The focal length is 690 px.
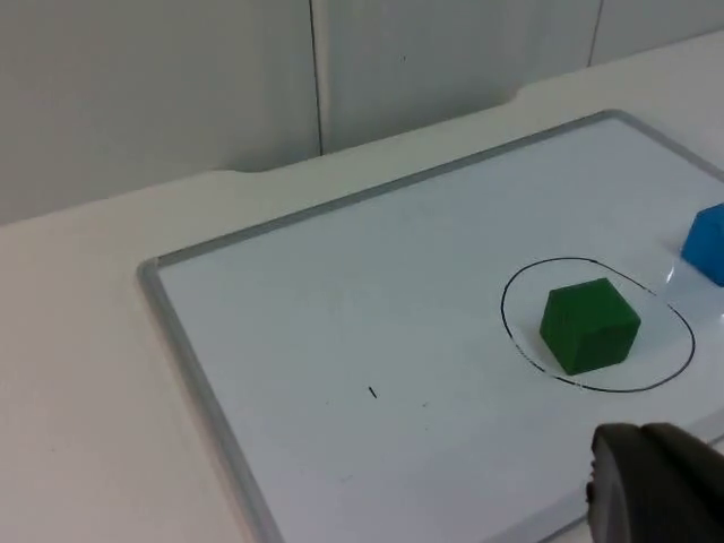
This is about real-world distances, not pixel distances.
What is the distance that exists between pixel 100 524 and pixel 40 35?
0.421m

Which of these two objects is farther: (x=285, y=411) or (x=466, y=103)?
(x=466, y=103)

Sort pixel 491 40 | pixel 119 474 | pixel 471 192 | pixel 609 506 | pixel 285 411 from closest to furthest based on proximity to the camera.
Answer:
pixel 609 506 < pixel 119 474 < pixel 285 411 < pixel 471 192 < pixel 491 40

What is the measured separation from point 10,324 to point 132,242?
5.28 inches

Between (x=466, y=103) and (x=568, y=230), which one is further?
(x=466, y=103)

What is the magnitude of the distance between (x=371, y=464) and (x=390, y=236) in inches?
10.17

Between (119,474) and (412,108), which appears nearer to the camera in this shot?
(119,474)

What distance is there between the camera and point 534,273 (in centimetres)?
63.3

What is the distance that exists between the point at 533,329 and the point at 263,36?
0.405 m

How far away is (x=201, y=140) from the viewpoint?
0.755 metres

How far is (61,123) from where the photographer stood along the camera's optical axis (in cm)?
67.1

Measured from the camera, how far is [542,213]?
701mm

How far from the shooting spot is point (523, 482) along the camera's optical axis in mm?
474

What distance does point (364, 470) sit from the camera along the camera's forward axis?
482 mm

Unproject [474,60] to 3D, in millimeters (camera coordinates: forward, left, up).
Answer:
(866, -134, 277)

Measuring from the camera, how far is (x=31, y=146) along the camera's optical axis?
670 millimetres

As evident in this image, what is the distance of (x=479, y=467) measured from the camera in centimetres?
48.2

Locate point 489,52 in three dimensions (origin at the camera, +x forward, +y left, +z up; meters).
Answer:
(0.869, -0.153, 0.288)

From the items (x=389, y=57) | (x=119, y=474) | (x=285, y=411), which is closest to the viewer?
(x=119, y=474)

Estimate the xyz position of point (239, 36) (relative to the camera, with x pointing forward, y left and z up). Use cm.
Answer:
(70.3, 12.8, 24.9)

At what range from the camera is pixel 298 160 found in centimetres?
83.4

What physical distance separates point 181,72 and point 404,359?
0.373m

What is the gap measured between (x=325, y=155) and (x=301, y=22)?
0.171m
